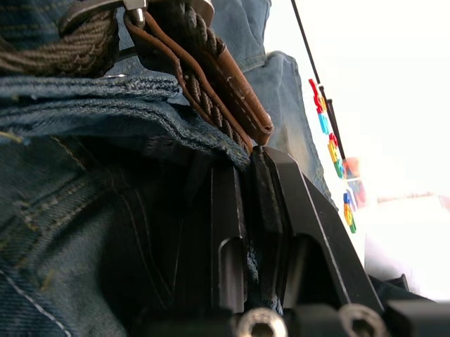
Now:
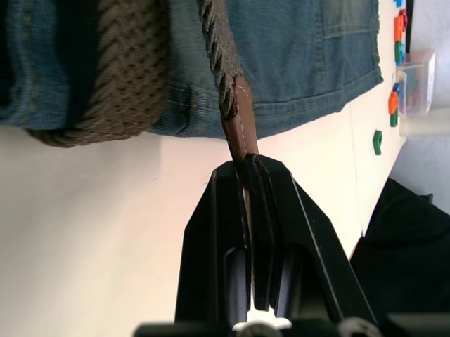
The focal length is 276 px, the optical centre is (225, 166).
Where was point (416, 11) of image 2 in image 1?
[341, 134]
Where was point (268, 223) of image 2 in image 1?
on the gripper
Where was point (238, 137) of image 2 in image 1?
moved
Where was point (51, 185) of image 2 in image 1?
out of view
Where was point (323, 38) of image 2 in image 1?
hidden
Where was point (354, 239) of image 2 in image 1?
out of view
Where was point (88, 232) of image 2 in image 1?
out of view
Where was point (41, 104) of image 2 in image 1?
out of view
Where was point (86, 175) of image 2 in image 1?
out of view
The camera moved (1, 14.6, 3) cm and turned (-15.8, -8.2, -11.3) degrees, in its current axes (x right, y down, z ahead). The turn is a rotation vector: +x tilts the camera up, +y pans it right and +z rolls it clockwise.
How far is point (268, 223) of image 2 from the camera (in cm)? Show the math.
In image 1: it moves with the camera, so can't triangulate
Depth ≈ 6.4 cm
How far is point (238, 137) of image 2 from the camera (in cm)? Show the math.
In image 1: it moved, so can't triangulate
Depth ≈ 8.5 cm
